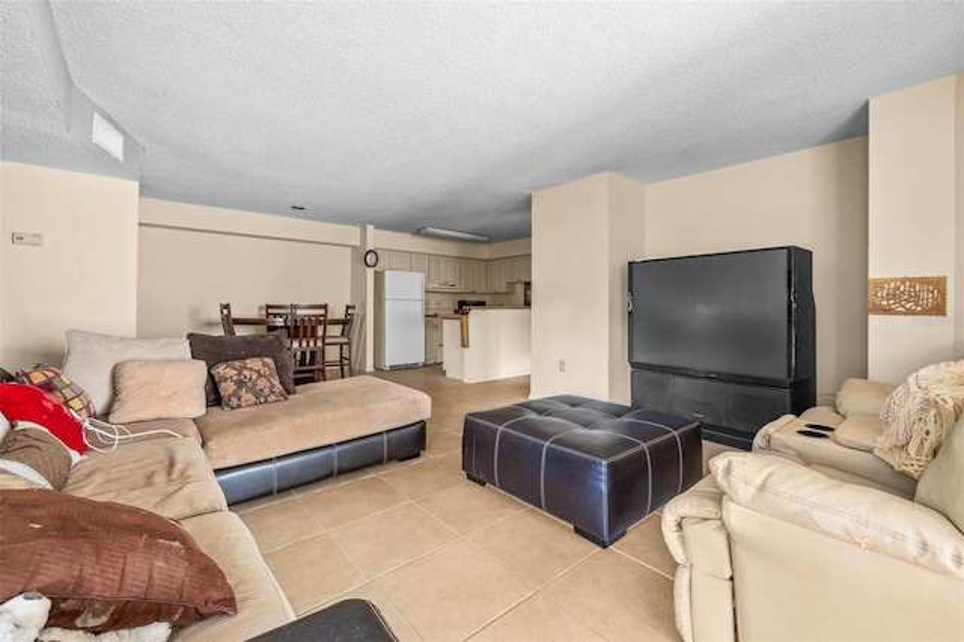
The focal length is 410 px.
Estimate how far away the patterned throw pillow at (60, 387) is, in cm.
192.6
